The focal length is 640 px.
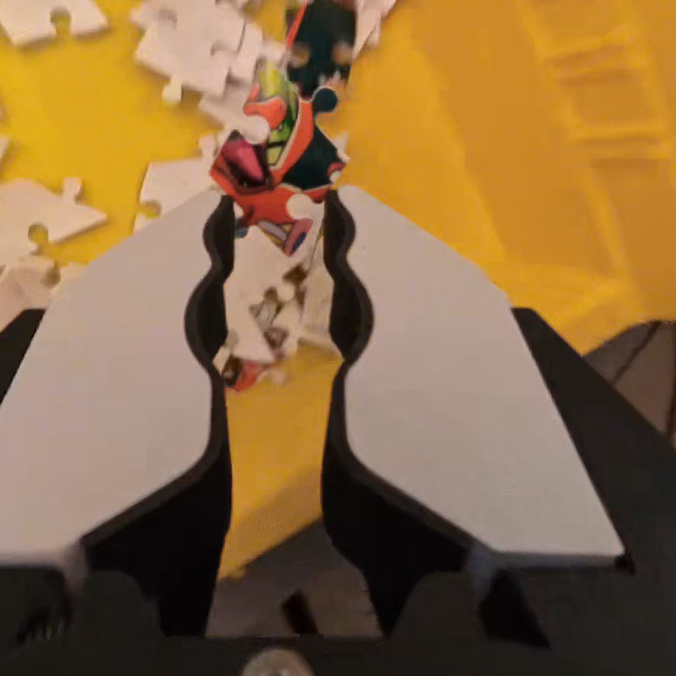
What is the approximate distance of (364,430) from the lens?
3.05 inches

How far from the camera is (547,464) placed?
0.076 metres

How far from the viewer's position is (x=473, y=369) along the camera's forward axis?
0.284 ft

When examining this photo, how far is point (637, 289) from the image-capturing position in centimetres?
19.0

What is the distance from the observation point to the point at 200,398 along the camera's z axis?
0.079 metres

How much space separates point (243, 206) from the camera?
135 mm

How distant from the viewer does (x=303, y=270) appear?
0.204 metres

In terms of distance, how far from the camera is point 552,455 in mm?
77
